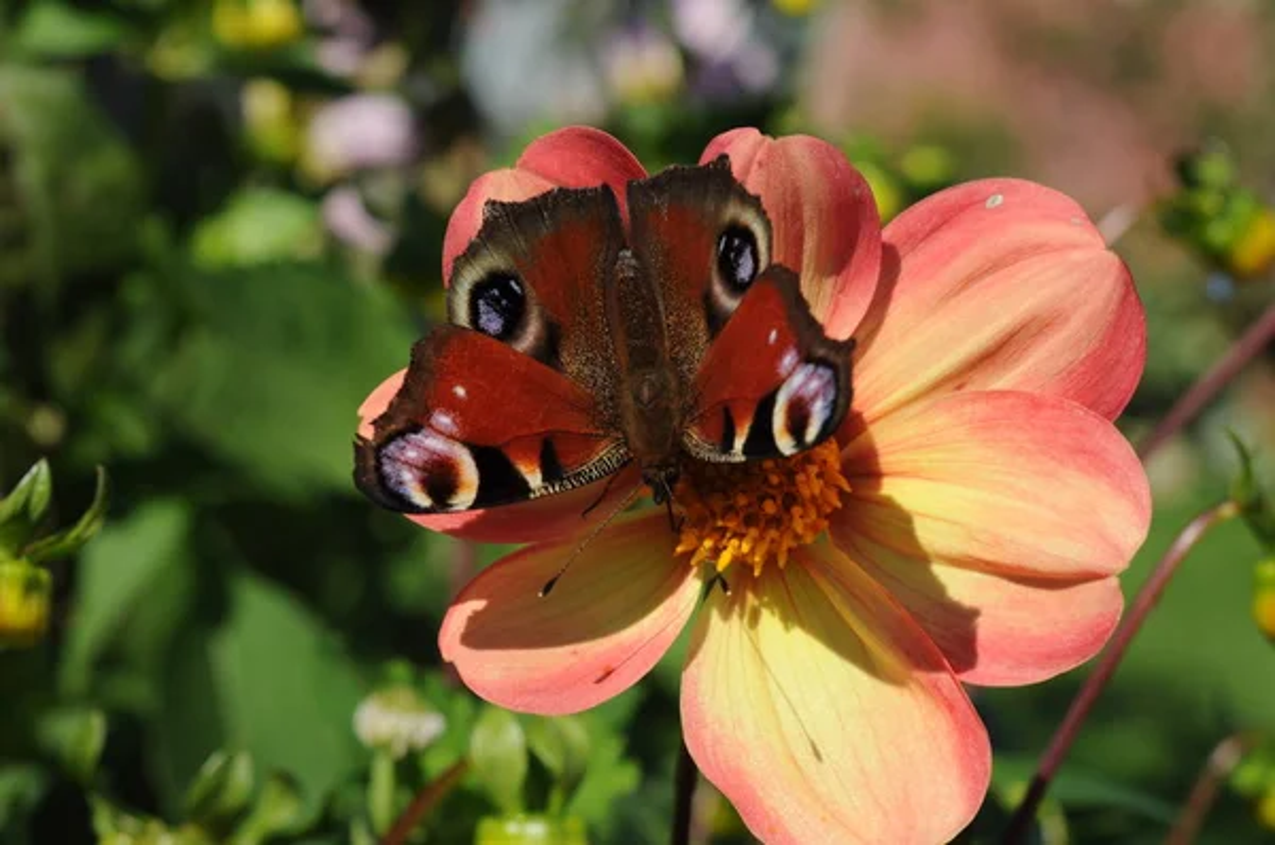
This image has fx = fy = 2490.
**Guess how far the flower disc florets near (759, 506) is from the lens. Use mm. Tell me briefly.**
The flower disc florets near (759, 506) appears at a camera distance of 275 millimeters.

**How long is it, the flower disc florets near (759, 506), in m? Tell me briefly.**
The longest side of the flower disc florets near (759, 506) is approximately 0.019 meters.

